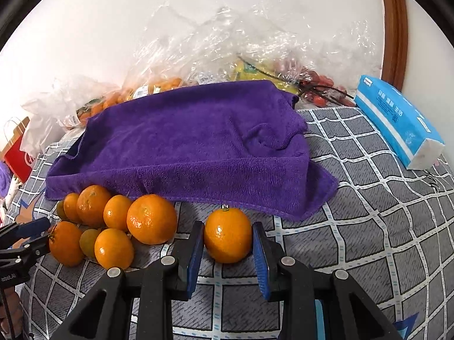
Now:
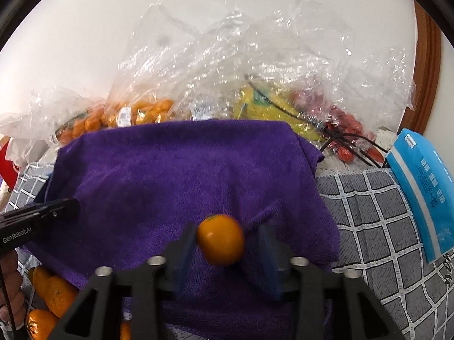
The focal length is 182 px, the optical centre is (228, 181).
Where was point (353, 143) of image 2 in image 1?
[324, 92]
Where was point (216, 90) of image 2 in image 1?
[216, 64]
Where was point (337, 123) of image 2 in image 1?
[309, 79]
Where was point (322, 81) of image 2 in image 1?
[292, 49]
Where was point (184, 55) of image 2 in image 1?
[187, 43]
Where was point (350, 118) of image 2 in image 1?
[320, 75]
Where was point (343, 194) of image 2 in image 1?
[316, 121]
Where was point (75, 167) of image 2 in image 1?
[102, 131]
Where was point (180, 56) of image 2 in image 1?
[184, 44]
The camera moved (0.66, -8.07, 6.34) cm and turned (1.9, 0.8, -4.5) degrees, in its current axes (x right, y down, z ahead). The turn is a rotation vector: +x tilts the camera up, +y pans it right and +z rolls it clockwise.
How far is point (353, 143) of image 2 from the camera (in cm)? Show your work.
Match in image 1: (324, 92)
Lens distortion: too large to triangulate
Estimated depth ≈ 20.0 cm
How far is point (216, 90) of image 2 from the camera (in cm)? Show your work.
Match in image 1: (216, 64)
Lens distortion: too large to triangulate
Estimated depth ≈ 23.9 cm
